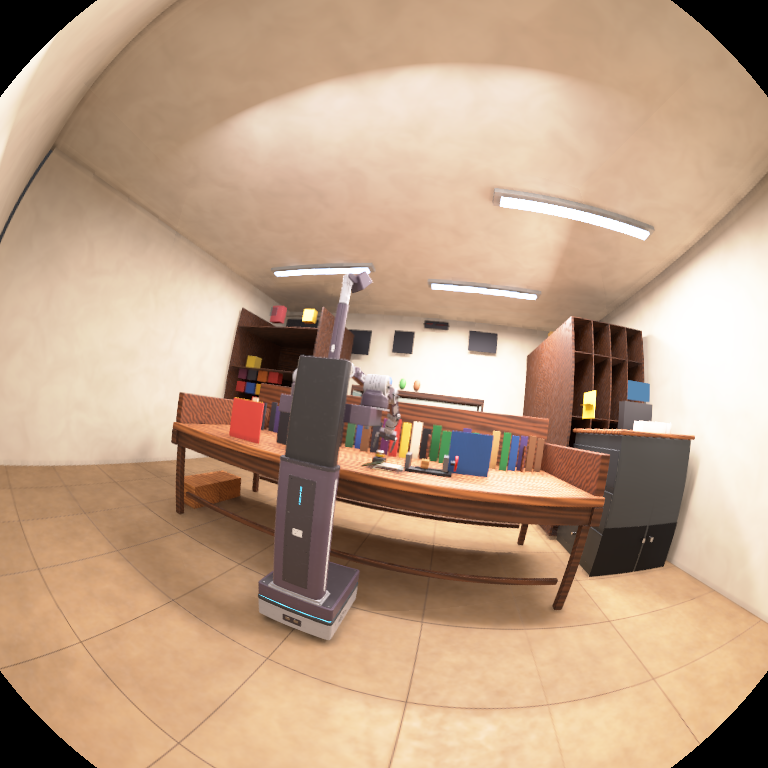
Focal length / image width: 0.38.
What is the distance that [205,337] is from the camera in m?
3.746

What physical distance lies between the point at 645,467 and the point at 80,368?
534.4 centimetres

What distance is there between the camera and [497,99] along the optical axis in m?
1.046

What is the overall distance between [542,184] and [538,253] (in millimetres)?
1058

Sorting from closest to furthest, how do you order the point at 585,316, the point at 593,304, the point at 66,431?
the point at 66,431 → the point at 593,304 → the point at 585,316

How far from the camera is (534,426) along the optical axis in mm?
2416

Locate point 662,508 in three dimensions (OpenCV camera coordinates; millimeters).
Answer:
(2342, 1047, 1453)

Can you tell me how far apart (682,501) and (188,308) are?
6208mm

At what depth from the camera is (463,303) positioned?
14.450 ft

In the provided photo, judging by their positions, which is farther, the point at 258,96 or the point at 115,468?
the point at 115,468

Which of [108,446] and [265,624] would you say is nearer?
[265,624]

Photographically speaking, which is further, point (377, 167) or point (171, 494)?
point (171, 494)

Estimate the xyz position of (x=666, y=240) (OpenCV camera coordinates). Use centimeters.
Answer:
(273.8, -139.1, 157.7)

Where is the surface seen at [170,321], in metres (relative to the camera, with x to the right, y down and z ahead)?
(-2.835, -0.830, 3.048)

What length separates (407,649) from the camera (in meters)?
0.971

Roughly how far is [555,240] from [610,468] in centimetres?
220.1

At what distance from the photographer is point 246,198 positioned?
2.292 meters

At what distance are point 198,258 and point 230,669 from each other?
4.471 m

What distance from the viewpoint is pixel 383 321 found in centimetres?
551.9

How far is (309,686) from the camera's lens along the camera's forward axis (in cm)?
65.6

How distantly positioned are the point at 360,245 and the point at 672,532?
14.607ft

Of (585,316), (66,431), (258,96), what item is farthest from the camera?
(585,316)

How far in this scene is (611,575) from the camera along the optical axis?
1471 millimetres
